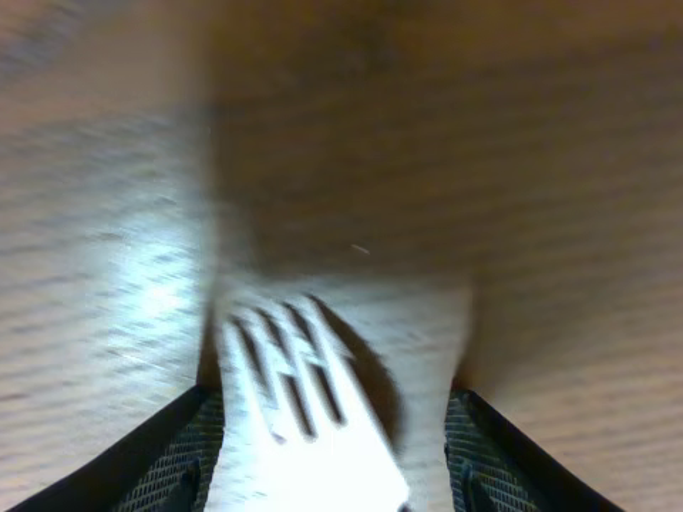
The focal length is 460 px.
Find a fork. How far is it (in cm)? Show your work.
Location: (327, 462)
Edge pixels: (256, 426), (368, 399)
Span in the image = √((368 − 256)² + (426 − 399)²) = 115 px
Real span ≈ 2.4 cm
Depth = focal length × real span / span in the image = 460 × 2.4 / 115 = 9.6 cm
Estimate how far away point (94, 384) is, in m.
0.09
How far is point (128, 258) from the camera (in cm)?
8.1
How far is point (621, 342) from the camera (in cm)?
8.8
